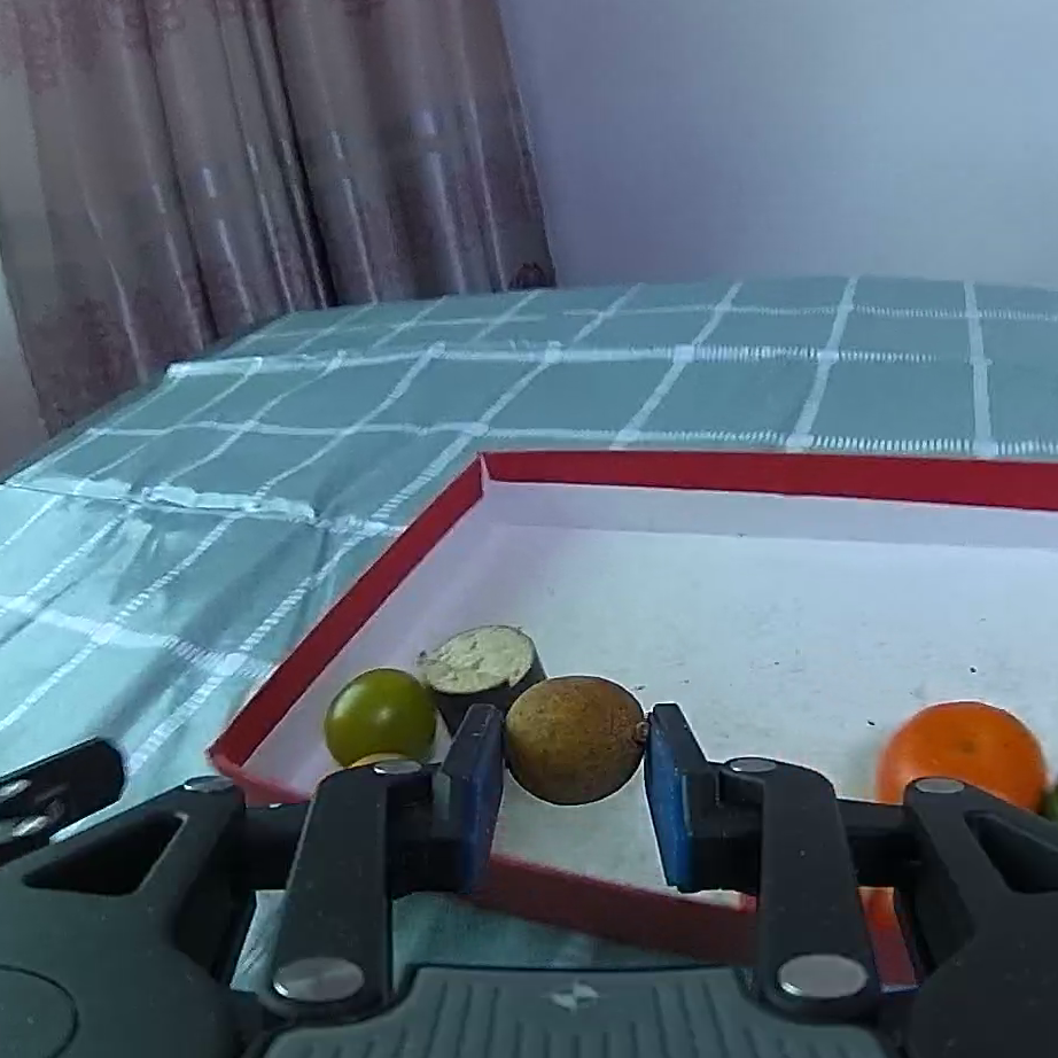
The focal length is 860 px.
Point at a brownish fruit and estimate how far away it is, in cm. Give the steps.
Location: (572, 732)
Edge pixels: (575, 676), (575, 803)
Span in pixels = 803 - 676 = 127 px
Real span ≈ 2.1 cm
Distance = focal length * real span / span in pixels = 860 * 2.1 / 127 = 14.2 cm
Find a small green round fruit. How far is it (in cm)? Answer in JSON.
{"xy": [381, 712], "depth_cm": 23.5}
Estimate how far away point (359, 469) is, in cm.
45.5
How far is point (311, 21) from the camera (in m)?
0.96
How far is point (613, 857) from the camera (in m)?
0.21
